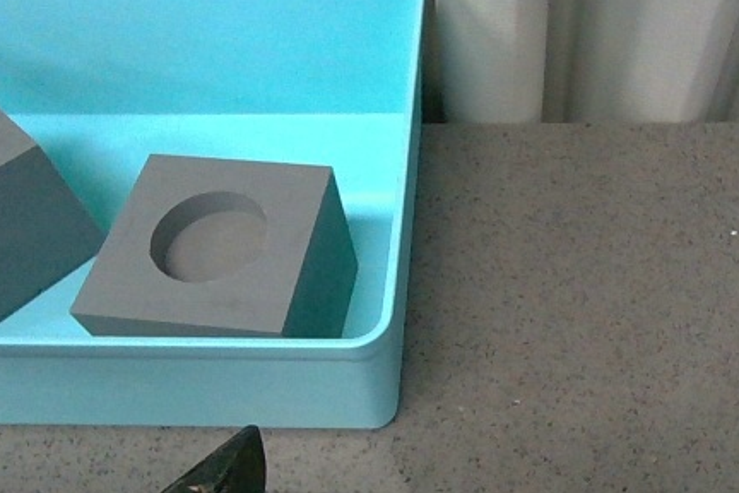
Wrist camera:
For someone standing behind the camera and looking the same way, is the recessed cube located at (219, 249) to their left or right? left
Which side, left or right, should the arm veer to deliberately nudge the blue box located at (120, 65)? left
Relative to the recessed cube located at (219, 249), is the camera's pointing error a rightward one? yes
